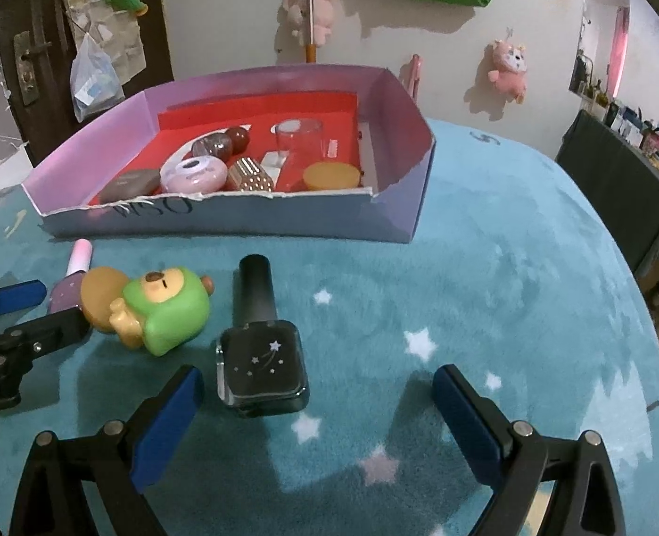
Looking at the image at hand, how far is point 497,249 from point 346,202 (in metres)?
0.110

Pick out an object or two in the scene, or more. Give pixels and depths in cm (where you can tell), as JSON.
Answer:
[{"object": "purple bottle", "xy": [68, 283]}, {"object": "bear toy", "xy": [160, 312], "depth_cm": 10.2}, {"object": "dark side table", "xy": [623, 170]}, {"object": "black nail polish bottle", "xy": [262, 359], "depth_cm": 10.2}]

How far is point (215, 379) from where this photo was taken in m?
0.114

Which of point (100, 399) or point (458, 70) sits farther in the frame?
point (458, 70)

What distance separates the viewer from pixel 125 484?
3.9 centimetres

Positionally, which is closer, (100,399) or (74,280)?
(100,399)

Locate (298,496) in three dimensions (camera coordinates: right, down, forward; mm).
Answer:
(-11, 85, 83)

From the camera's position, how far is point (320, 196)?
0.138 metres

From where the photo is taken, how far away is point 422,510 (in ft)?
0.254

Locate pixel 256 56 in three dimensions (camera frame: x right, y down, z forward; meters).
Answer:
(-0.288, -0.885, 0.940)

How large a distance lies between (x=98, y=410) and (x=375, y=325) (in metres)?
0.148

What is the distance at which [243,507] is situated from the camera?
0.256ft

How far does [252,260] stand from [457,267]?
11.6 centimetres

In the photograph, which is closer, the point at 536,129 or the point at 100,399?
the point at 100,399

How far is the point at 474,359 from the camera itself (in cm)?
12.1

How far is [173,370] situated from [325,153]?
20.8 centimetres

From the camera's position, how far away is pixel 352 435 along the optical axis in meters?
0.100

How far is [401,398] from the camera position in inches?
4.34
